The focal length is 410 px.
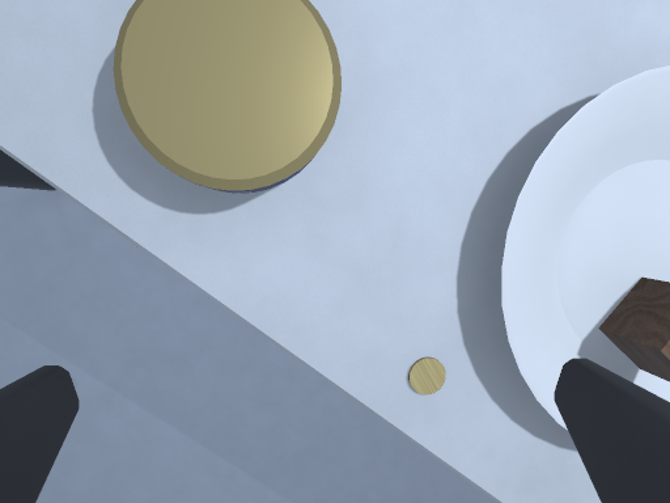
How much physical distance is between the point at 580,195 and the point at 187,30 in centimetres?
19.7

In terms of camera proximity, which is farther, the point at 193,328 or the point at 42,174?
the point at 193,328

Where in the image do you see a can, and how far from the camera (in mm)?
(228,88), 155 mm

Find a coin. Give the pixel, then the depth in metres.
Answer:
(427,375), 0.214 metres

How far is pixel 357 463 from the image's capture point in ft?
3.439

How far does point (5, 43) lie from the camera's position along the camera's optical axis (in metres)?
0.173

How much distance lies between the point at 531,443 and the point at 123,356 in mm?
930

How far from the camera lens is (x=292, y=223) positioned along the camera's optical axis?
0.650 ft

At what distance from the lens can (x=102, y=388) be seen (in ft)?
3.078

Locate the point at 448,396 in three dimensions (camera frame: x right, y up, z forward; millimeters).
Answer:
(60, -76, 219)

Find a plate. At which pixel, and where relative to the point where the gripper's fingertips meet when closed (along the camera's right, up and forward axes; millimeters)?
(589,235), offset (137, 37, 127)

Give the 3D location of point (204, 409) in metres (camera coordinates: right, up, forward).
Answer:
(-0.307, -0.372, 0.977)

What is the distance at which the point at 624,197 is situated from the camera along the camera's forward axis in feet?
0.716

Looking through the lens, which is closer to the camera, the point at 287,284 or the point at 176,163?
the point at 176,163

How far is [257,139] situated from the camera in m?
0.158

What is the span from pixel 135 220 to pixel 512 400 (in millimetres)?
213

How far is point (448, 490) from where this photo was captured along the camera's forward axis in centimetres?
109.4

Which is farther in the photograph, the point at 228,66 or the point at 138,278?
the point at 138,278

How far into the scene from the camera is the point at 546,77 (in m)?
0.210

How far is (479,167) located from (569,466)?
0.581 feet
